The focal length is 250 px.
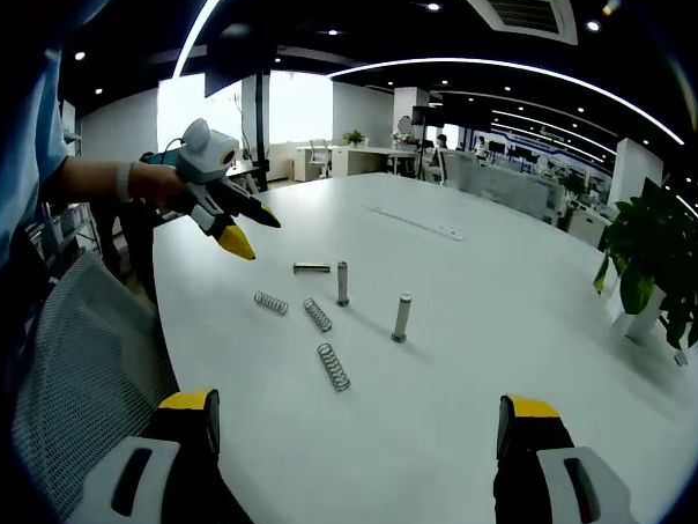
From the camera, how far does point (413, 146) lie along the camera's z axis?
12.765ft

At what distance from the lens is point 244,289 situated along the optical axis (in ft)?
1.117

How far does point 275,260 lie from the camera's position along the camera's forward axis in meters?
0.416

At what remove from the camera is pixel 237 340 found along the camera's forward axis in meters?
0.254

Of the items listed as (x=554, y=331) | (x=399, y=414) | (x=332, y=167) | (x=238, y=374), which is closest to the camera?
(x=399, y=414)

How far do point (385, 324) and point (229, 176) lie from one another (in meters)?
0.969

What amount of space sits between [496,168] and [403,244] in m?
0.827

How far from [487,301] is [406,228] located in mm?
280

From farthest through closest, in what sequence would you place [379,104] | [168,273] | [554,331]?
[379,104], [168,273], [554,331]

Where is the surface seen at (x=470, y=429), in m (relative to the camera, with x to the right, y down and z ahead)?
(0.109, 0.147, 0.161)

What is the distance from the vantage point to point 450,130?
437.0 cm

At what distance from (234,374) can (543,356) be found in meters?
0.367

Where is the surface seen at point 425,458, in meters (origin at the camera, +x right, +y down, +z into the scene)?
(0.062, 0.156, 0.143)

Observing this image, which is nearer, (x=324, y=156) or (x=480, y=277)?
(x=480, y=277)

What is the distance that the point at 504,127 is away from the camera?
448.6 cm

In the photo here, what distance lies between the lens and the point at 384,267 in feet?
1.314

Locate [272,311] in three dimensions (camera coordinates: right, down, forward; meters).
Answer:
(-0.100, 0.063, 0.302)

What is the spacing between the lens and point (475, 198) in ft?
3.027

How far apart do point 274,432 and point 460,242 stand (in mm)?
497

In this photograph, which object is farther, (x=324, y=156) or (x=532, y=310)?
(x=324, y=156)

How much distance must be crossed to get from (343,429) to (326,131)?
17.580 feet

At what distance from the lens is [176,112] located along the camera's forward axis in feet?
9.112

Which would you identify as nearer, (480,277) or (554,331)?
(554,331)
